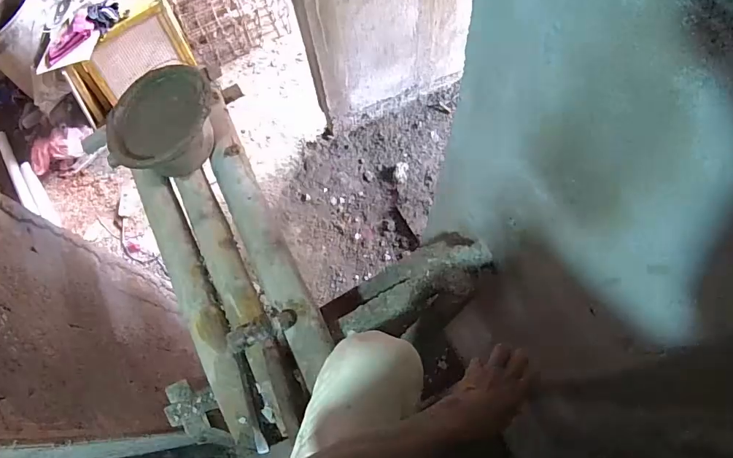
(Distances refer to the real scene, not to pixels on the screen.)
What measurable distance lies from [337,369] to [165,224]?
627mm

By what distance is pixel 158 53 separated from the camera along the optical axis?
253.6 cm

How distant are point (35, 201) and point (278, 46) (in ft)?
6.442

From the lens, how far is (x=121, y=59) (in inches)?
94.13

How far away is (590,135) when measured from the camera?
1.527 ft

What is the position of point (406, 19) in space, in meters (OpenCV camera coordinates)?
(0.202, -0.994, 1.952)

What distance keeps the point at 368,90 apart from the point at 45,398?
6.688 ft

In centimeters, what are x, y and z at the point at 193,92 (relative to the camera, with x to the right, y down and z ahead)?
(-34.8, -29.4, 85.4)

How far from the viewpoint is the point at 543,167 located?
604 mm

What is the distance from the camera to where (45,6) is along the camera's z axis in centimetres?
237.3

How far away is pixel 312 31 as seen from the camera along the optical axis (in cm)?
173.5

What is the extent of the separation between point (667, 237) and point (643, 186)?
6.1 centimetres

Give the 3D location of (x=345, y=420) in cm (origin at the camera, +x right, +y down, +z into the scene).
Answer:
(-2.2, 21.6, 47.6)

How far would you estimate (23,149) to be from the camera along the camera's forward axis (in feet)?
9.074

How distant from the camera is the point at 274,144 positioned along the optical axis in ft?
8.519

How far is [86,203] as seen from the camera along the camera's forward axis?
2483mm
